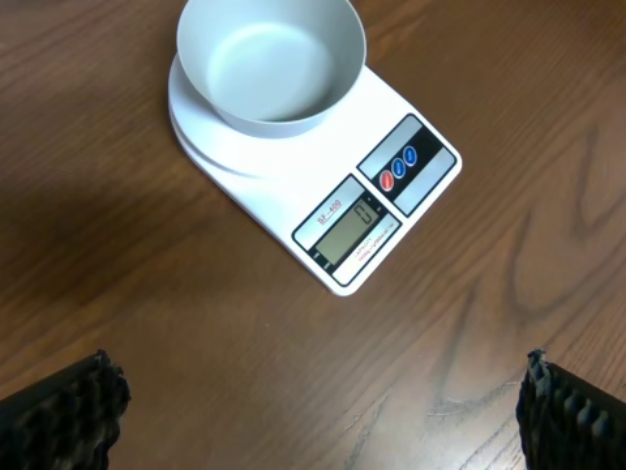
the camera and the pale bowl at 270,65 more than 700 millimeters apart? No
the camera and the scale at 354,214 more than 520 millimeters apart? No
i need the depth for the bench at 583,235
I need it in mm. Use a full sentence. The distance between the lens and the bench at 583,235 is 350 millimeters.
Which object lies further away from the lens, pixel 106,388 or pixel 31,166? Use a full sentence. Of pixel 106,388 and pixel 31,166, the more remote from the camera is pixel 31,166.
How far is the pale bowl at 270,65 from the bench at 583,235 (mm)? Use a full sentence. The distance separating the pale bowl at 270,65 and the bench at 583,235 is roughly 292 millimeters.
